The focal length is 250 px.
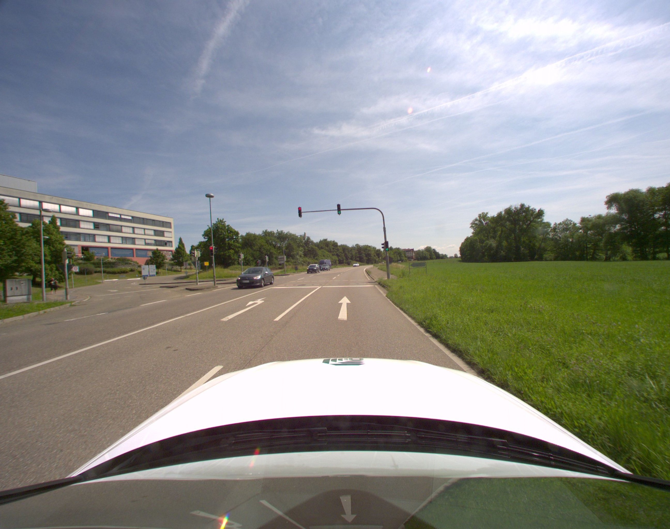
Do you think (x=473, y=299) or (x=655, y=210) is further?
(x=655, y=210)

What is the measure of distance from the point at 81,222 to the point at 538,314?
11434cm

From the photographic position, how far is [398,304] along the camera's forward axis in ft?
28.8

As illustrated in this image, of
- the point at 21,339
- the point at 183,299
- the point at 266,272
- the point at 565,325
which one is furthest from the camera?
the point at 266,272

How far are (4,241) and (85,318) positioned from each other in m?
11.0

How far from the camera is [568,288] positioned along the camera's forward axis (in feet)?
38.4

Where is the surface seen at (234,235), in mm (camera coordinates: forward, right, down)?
(61752, -25950, -6768)

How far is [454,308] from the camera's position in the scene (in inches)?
264

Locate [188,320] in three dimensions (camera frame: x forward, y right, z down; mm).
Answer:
(7077, -4272, 1616)

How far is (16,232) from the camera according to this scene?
90.4 feet

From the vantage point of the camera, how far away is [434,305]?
22.8ft

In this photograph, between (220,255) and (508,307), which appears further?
(220,255)

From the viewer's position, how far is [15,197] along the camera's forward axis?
66.7 meters

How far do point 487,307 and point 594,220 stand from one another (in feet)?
316

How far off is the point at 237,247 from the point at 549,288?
6800 centimetres

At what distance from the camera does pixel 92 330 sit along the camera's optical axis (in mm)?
6292

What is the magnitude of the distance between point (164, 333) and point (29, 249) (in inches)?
1565

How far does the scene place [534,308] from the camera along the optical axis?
6.27 m

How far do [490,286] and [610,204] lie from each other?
86476 millimetres

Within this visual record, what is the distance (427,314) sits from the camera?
596cm

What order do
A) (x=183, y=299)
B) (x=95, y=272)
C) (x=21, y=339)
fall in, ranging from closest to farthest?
1. (x=21, y=339)
2. (x=183, y=299)
3. (x=95, y=272)

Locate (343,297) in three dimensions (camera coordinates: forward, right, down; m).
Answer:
(11.09, 0.15, 1.52)

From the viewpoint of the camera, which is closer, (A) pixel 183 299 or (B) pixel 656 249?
(A) pixel 183 299
